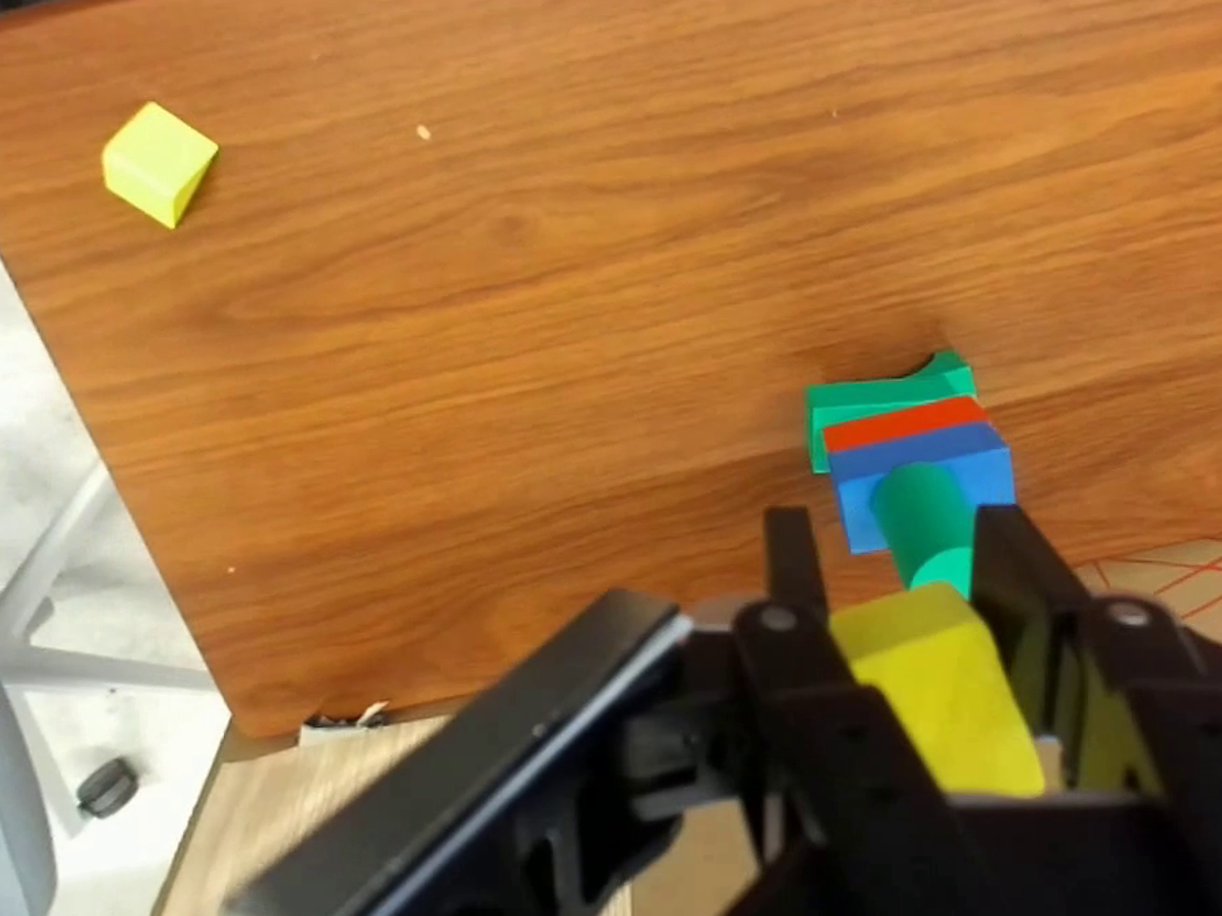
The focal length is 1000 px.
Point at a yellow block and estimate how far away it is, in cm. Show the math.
Pixel: (159, 154)
Edges: (130, 202), (181, 121)
Size in the image = sqrt((181 - 130)**2 + (202 - 121)**2) = 96 px
Actual size ~ 3.8 cm
Depth = focal length * actual size / size in the image = 1000 * 3.8 / 96 = 39.6 cm
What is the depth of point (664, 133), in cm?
40.8
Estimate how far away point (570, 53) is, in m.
0.394
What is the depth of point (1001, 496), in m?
0.350
